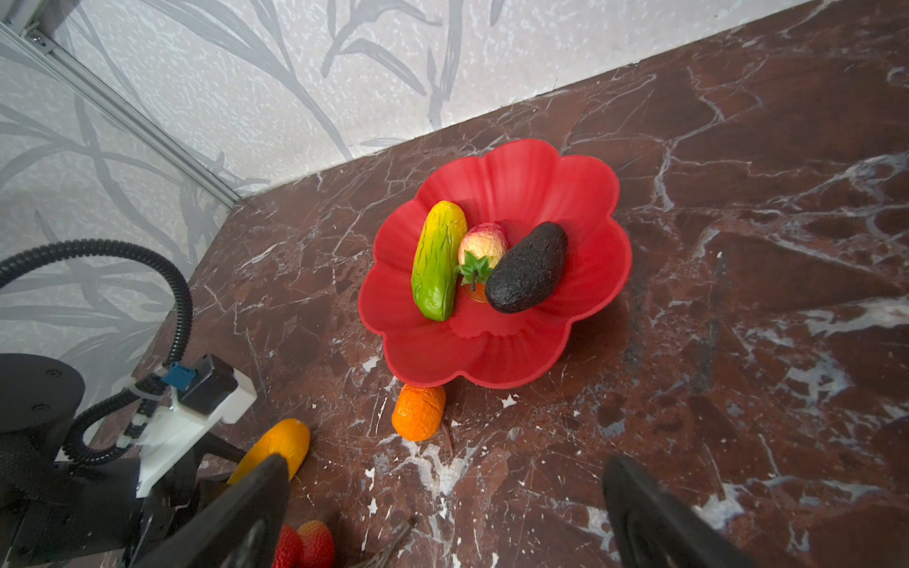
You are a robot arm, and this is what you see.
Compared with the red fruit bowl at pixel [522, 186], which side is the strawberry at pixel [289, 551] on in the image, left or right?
left

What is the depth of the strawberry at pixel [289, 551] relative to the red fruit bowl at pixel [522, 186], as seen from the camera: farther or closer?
closer

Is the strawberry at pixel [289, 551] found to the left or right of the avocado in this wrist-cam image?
left

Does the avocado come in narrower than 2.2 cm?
No

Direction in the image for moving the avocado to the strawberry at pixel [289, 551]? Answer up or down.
down

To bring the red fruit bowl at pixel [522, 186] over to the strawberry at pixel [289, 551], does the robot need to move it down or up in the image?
down

